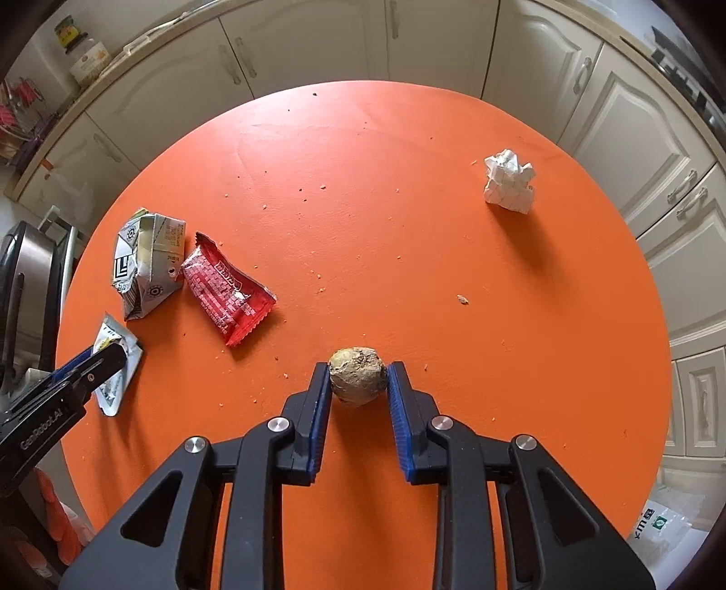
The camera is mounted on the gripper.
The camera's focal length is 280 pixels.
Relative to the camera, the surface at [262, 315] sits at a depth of 141 millimetres.
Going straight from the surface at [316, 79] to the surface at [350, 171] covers 760 millimetres.
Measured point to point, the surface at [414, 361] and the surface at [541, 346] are 71 millimetres apart.
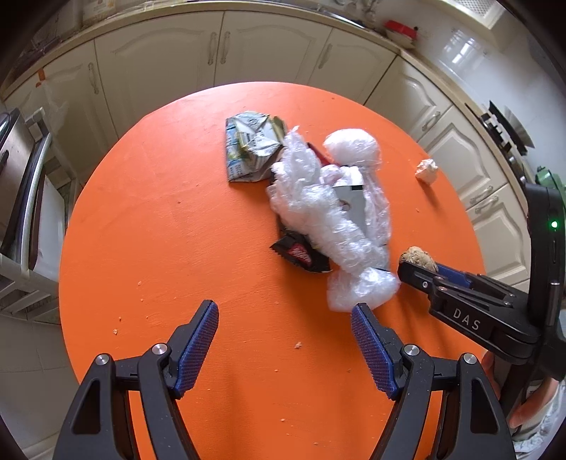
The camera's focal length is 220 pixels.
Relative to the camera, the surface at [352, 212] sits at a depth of 152 millimetres.
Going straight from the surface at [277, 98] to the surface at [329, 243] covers 238 millimetres.
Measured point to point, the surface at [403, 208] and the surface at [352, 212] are 131 millimetres apart.
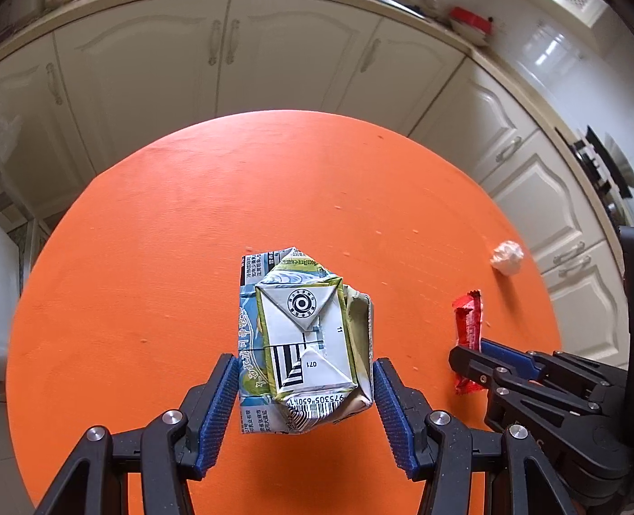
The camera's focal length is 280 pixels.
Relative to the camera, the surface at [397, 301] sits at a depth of 202 millimetres.
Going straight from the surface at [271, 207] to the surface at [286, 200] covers 14 millimetres.
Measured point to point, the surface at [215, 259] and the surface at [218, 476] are 136 millimetres apart.
